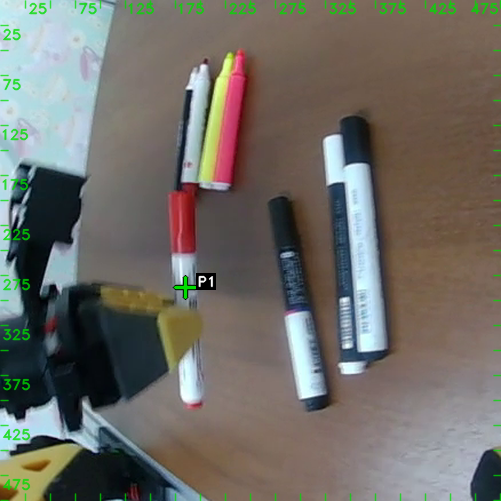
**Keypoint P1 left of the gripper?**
Yes.

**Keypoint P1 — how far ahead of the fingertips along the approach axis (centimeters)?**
17.6 centimetres forward.

